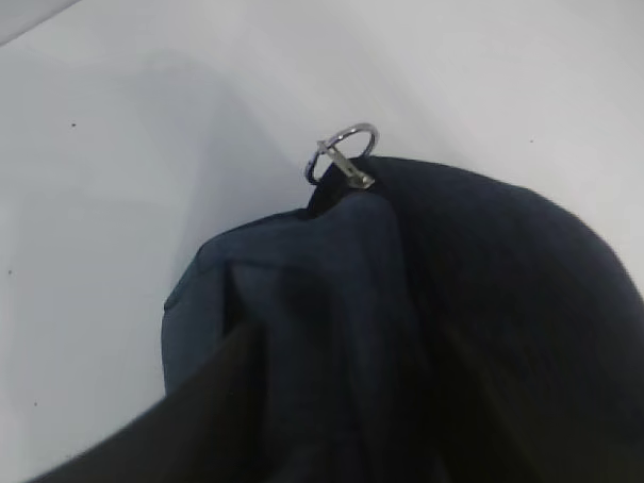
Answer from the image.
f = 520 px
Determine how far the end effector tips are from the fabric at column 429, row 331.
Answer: 2.1 centimetres.
